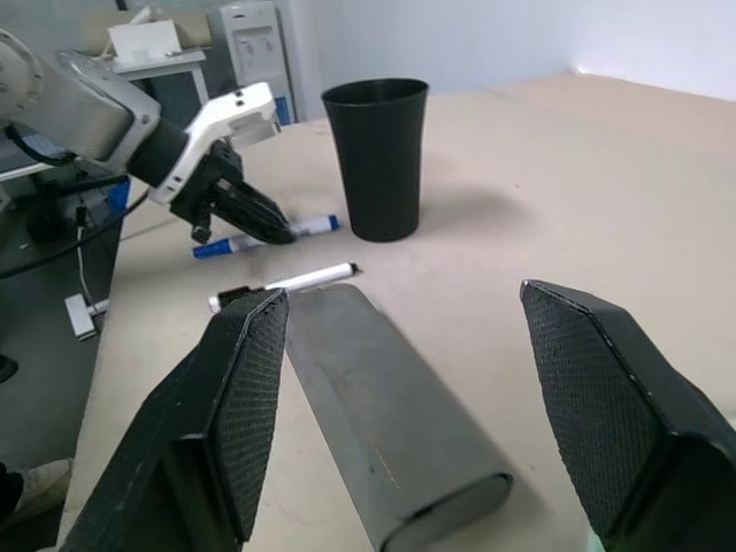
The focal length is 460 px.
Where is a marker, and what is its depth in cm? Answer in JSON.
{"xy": [343, 270], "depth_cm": 34.6}
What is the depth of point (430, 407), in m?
0.207
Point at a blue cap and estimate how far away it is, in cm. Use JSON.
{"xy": [219, 247], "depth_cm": 40.0}
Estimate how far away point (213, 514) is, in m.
0.063
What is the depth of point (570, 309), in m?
0.080
